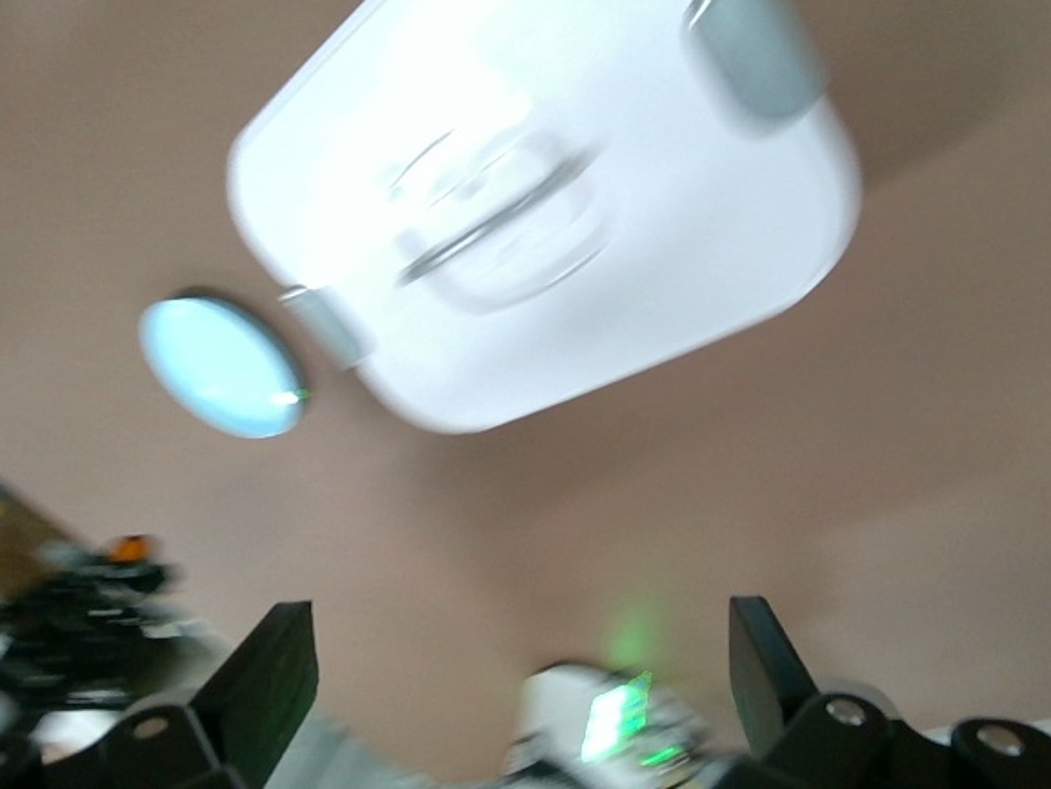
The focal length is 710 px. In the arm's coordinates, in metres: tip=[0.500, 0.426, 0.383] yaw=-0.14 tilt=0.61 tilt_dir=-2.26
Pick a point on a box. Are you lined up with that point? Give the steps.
Box: at (548, 169)
Where the gripper would land, going straight down: (708, 206)
Offset right in the image ≈ -0.083 m
Offset up in the image ≈ 0.009 m
Image right, in the arm's axes = (cos(yaw), sin(yaw)) = (cos(-0.14), sin(-0.14)) = (0.990, -0.140)
Image up, in the arm's axes = (-sin(yaw), cos(yaw)) = (0.140, 0.990)
Move = offset right × image right + offset up × image up = -0.083 × (0.990, -0.140) + 0.009 × (0.140, 0.990) = (-0.081, 0.021) m
Target = tip + move = (0.500, 0.426) + (-0.081, 0.021) = (0.419, 0.447) m
Length of the move = √((-0.081)² + 0.021²) = 0.084 m
Lined up (within 0.02 m)? 0.084 ≥ 0.02, so no
